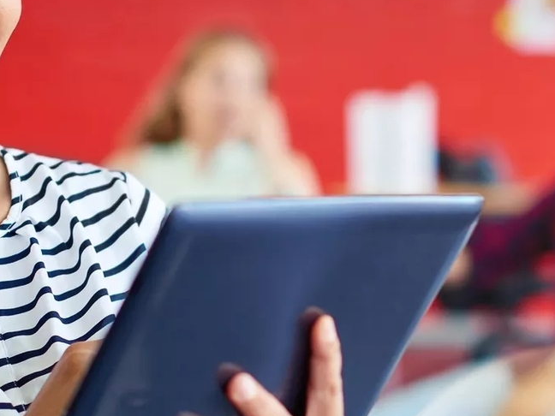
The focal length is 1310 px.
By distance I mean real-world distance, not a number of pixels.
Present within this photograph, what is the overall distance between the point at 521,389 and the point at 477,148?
211cm

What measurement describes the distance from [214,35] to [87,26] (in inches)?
36.1

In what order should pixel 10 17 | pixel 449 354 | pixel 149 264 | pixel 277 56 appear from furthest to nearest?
pixel 277 56
pixel 449 354
pixel 10 17
pixel 149 264

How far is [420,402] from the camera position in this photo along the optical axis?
262cm

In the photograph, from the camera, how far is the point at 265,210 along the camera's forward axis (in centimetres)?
78

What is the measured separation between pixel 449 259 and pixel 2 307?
0.36 metres

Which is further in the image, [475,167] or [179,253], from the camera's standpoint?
[475,167]

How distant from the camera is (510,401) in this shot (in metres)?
2.67

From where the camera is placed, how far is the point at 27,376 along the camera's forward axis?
102 centimetres

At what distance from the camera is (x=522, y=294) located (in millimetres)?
3580

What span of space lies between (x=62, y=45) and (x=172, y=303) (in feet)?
13.7

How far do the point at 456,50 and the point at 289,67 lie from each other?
62 cm

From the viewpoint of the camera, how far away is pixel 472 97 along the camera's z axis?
4.78m

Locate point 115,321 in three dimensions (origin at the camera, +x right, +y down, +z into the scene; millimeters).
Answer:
(-93, 65, 760)

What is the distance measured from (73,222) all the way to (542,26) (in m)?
3.86

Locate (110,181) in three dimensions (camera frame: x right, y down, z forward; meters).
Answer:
(-0.15, -0.02, 1.17)

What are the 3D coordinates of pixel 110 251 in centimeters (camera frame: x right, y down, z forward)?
(-14, 4, 112)

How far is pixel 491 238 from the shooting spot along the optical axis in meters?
3.23

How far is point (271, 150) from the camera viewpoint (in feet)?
13.4

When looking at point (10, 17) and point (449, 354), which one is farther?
point (449, 354)

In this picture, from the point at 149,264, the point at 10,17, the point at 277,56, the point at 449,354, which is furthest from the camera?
the point at 277,56

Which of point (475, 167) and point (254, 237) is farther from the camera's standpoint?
point (475, 167)

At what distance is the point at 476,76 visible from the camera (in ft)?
15.7
